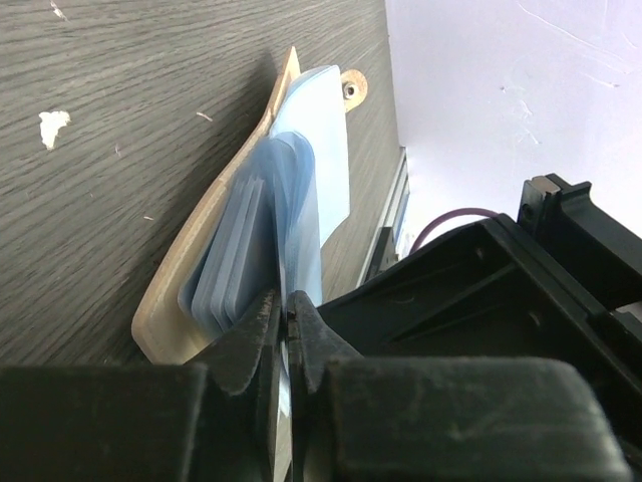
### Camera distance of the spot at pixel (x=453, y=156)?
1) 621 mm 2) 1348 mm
1

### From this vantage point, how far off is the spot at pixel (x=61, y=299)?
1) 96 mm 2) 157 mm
1

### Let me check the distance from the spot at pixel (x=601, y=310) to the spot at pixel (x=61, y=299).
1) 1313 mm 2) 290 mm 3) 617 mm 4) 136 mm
4

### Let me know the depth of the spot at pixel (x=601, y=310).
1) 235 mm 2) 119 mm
2

